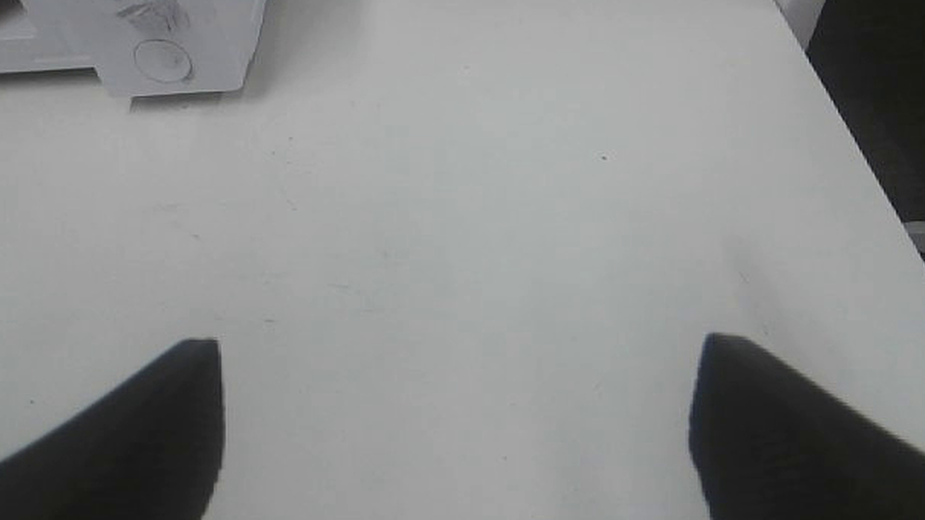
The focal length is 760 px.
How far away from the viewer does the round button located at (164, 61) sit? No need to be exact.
51 centimeters

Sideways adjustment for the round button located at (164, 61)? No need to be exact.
left 19 centimeters

